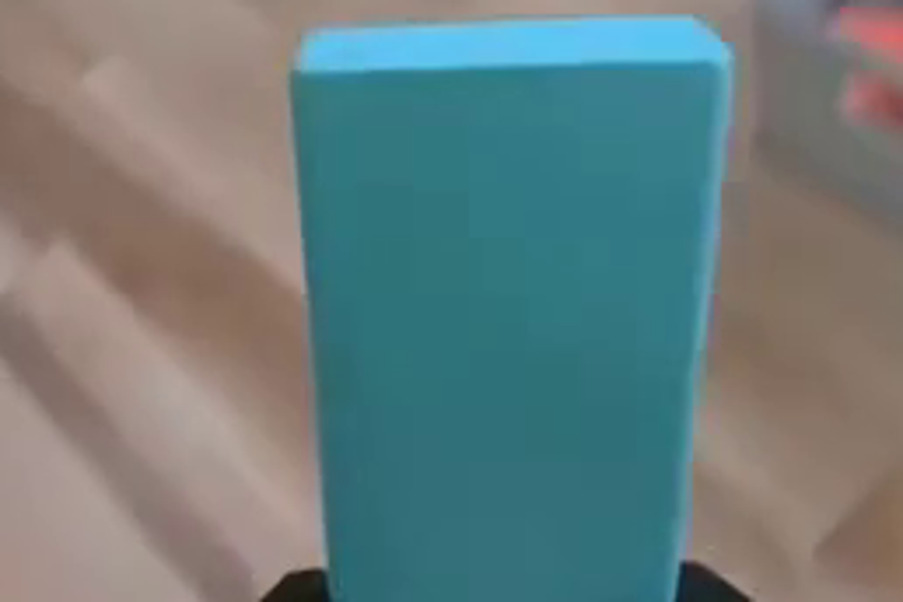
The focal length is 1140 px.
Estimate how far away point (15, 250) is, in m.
0.402
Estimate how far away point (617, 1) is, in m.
0.388
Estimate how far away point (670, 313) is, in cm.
8.4
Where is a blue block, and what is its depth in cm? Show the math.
Location: (509, 141)
Endpoints: (316, 378), (698, 378)
Apparent size = 698 − 316 = 382 px
True size ≈ 2.9 cm
Depth = focal length × true size / apparent size = 1140 × 2.9 / 382 = 8.7 cm
